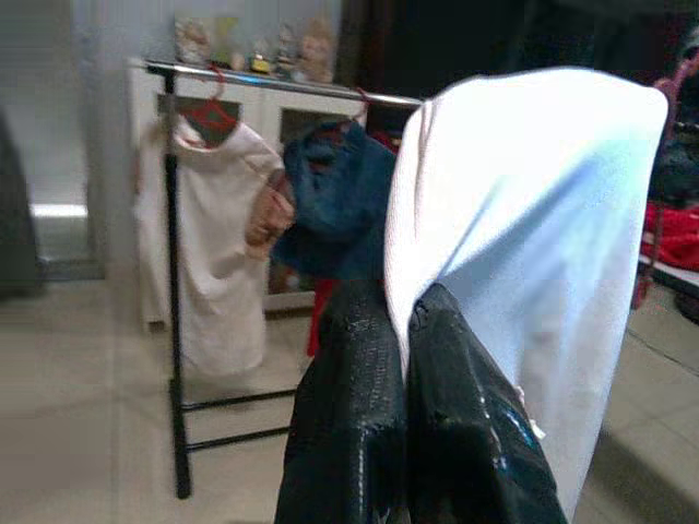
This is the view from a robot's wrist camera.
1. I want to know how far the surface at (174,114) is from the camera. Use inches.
about 32.6 inches
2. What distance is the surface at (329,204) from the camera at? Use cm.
about 97.0 centimeters
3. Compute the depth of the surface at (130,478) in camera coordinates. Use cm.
about 98.0 centimeters
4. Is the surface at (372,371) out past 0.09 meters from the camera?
nope
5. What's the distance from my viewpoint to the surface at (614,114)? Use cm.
about 11.3 centimeters
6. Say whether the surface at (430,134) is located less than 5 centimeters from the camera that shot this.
nope
